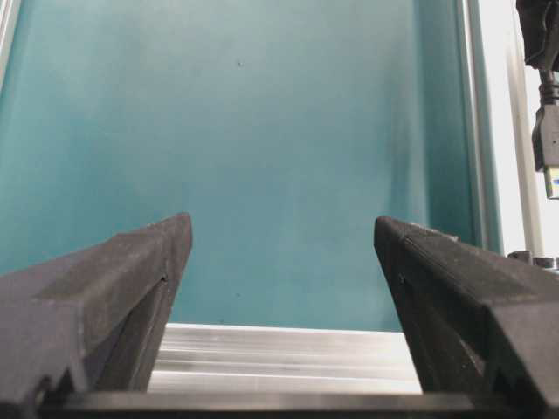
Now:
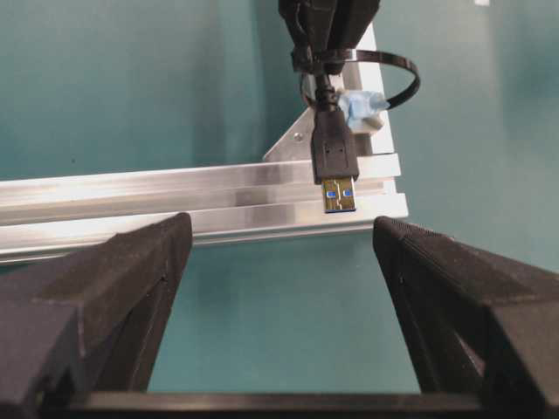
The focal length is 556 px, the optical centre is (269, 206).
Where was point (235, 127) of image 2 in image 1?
hidden
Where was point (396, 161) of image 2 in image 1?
out of view
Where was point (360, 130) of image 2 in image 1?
hidden
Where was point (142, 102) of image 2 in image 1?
[308, 238]
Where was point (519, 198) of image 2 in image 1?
out of view
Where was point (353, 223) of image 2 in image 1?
hidden
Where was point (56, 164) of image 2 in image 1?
[220, 295]
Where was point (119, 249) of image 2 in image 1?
on the gripper
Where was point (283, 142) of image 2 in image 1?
hidden
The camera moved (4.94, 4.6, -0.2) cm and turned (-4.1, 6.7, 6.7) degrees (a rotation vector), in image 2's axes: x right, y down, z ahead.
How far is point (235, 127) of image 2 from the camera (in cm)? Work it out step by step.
Same point in image 1: hidden, so can't triangulate
Depth by eye ≈ 27.0 cm
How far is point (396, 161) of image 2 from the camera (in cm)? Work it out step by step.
Same point in image 1: out of view, so can't triangulate
Depth by eye ≈ 24.7 cm
